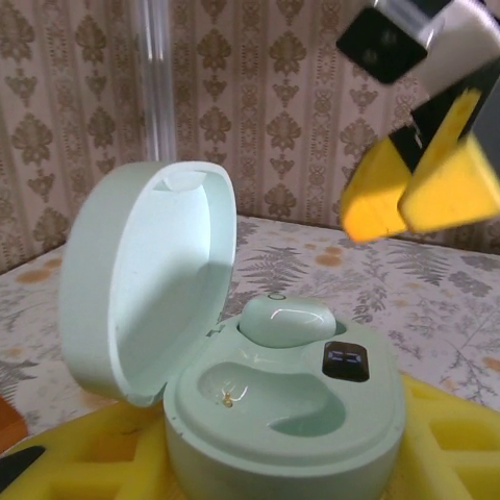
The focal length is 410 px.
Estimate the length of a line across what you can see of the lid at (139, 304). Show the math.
True span ≈ 3.5 cm
Edge pixels: (121, 398), (167, 166)
Apparent span = √((167 − 121)² + (398 − 166)²) = 237 px
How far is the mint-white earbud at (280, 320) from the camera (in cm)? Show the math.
True span ≈ 2.1 cm
Edge pixels: (240, 320), (335, 320)
Apparent span = 335 − 240 = 95 px
Distance = focal length × true span ÷ apparent span = 410 × 2.1 ÷ 95 = 9.1 cm
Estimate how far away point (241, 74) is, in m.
0.75
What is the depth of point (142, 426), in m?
0.07
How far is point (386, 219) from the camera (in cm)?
22.1
